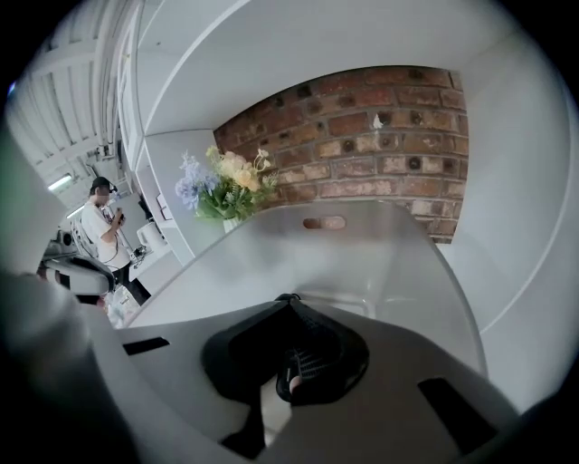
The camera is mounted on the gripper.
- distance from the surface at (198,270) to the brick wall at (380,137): 47 cm
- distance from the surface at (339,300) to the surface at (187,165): 46 cm
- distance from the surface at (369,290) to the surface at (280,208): 26 cm
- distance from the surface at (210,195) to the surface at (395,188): 48 cm
